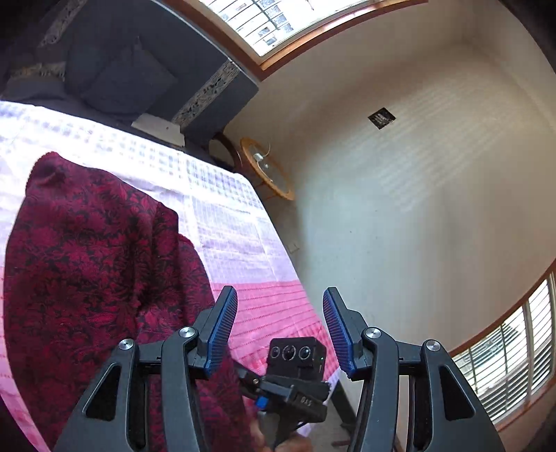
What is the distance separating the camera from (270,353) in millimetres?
280

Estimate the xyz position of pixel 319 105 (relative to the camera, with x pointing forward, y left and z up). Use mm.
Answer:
(1603, -356, 1128)

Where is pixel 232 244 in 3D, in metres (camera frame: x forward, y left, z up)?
(0.464, 0.100, -0.020)

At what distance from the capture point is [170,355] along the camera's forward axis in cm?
6.4

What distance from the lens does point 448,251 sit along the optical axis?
115.3 centimetres

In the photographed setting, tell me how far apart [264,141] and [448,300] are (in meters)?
1.94

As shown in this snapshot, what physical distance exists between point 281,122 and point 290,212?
0.77 meters

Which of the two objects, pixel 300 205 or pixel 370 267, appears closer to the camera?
pixel 370 267

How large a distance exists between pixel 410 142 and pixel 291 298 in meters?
1.54

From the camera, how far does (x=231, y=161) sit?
134.7 cm

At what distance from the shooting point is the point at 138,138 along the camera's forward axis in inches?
13.94

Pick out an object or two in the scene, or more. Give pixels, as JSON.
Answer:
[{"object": "dark sofa", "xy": [139, 69]}, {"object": "dark red patterned knit garment", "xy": [87, 264]}, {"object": "round wooden side table", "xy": [268, 170]}]

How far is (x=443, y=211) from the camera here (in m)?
1.19

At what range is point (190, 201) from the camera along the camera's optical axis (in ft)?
1.36

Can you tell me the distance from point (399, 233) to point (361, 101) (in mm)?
1178

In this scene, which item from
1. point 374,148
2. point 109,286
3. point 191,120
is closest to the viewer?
point 109,286

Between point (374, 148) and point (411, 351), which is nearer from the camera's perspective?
point (411, 351)

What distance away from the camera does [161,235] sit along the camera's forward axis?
252 millimetres
